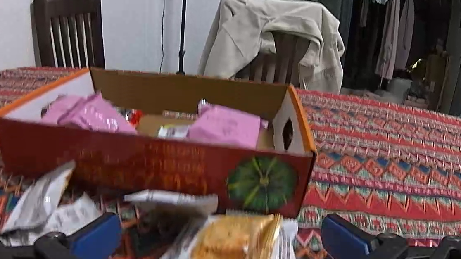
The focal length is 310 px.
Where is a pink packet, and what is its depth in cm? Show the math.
Position in the image: (217, 123)
Opposite edges: (196, 120), (258, 134)
Size in the image = √((258 - 196)² + (134 - 120)²) = 64 px
Real size ≈ 6.0 cm
Distance = focal length × real size / size in the image = 310 × 6.0 / 64 = 29.1 cm
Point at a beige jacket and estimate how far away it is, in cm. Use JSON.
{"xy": [245, 23], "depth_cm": 114.6}
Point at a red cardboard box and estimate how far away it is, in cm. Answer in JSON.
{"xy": [266, 177], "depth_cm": 24.7}
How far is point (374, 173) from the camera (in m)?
0.353
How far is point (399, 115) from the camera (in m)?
0.589
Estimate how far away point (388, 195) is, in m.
0.310
